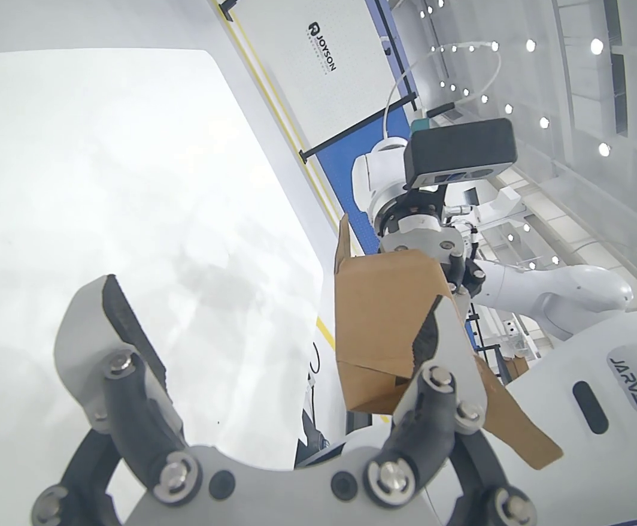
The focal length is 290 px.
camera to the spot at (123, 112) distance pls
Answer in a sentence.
Along the camera's viewing axis, the spot at (123, 112) is 32.3 cm out.

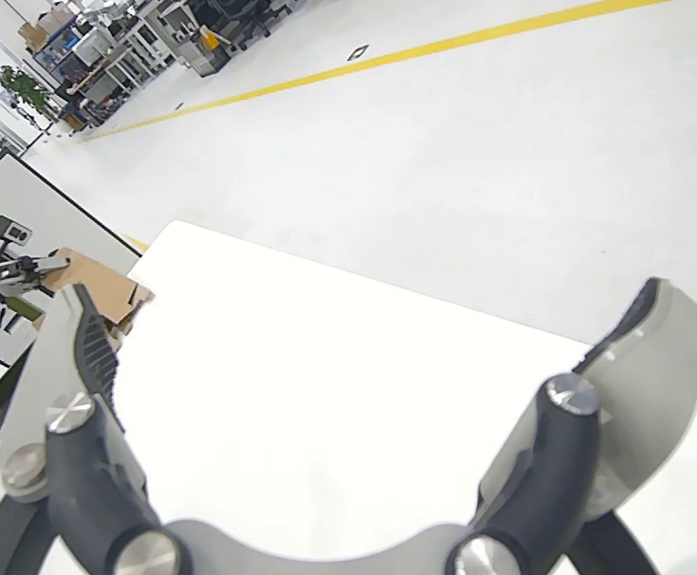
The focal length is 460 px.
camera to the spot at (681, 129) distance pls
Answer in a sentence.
Along the camera's viewing axis, the spot at (681, 129) is 108.0 cm out.

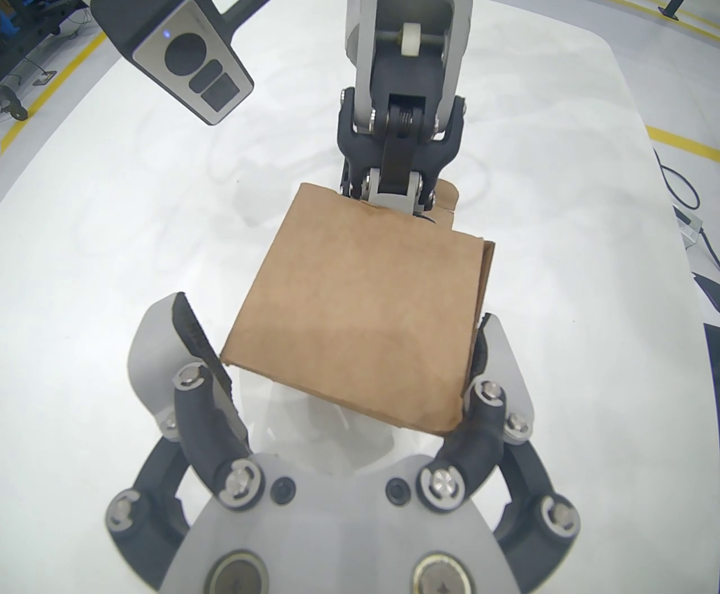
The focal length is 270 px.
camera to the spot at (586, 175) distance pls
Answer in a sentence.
Along the camera's viewing axis, the spot at (586, 175) is 23.2 cm out.

